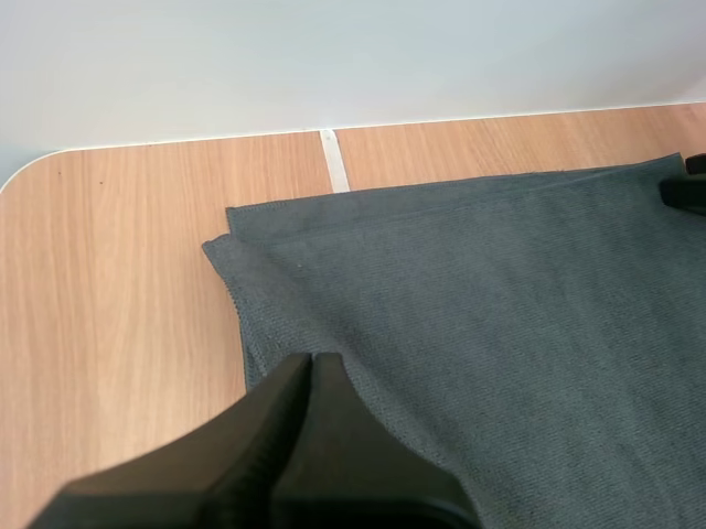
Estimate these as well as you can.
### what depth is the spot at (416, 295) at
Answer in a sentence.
The distance between the lens and the spot at (416, 295) is 283 mm.

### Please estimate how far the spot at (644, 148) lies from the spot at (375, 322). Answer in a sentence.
Measured in 3D, the distance from the spot at (644, 148) to the spot at (375, 322) is 288 mm.

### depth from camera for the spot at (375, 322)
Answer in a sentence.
Judging by eye, the spot at (375, 322) is 272 mm from the camera.

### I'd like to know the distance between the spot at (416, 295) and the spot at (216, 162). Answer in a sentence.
From the spot at (416, 295) to the spot at (216, 162) it is 165 mm.

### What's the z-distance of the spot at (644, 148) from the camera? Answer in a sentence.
The distance from the camera to the spot at (644, 148) is 366 mm.

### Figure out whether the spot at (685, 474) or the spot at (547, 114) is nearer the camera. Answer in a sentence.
In the depth comparison of the spot at (547, 114) and the spot at (685, 474), the closer one is the spot at (685, 474).

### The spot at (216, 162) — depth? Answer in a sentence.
In this image, the depth of the spot at (216, 162) is roughly 296 mm.

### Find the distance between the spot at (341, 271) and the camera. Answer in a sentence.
Looking through the camera, the spot at (341, 271) is about 280 mm away.

